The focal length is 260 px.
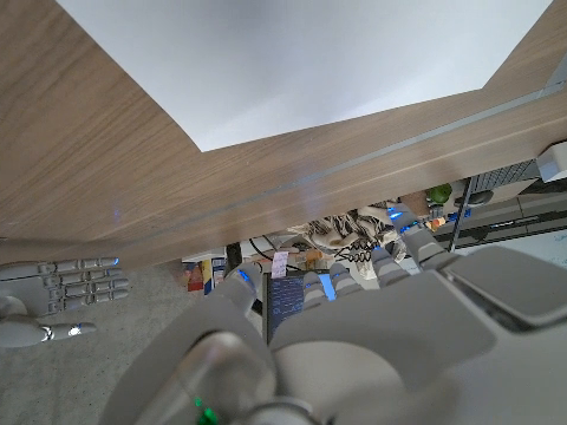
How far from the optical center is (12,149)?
0.813ft

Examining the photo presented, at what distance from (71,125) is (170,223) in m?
0.30

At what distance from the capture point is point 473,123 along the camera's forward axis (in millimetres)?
297

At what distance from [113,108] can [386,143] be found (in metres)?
0.28

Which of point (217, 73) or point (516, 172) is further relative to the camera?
point (516, 172)

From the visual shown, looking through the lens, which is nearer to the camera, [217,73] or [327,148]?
[217,73]

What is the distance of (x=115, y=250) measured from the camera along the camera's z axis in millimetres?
656

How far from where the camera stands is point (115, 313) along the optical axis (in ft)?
3.40

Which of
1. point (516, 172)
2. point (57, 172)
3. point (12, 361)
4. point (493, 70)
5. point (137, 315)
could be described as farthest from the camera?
point (137, 315)

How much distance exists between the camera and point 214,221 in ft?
1.76

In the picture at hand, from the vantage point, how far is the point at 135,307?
109.9 centimetres

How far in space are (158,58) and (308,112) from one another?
120 mm

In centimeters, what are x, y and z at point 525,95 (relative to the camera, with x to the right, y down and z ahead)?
(25.1, -11.2, 25.6)

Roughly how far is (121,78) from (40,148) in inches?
4.92

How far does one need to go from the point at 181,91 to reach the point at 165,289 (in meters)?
1.19

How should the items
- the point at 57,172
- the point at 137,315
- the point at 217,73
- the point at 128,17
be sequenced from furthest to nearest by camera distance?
the point at 137,315 → the point at 57,172 → the point at 217,73 → the point at 128,17

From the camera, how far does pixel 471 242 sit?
168.0 centimetres

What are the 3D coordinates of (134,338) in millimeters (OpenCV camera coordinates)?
(-580, 457, 1060)

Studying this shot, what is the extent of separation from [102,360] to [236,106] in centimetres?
110.0

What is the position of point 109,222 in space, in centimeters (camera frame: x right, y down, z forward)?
(-28.5, 1.7, 45.9)

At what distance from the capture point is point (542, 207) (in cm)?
152.7

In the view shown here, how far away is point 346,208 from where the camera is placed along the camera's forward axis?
1.923 ft

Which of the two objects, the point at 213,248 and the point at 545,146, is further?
the point at 213,248
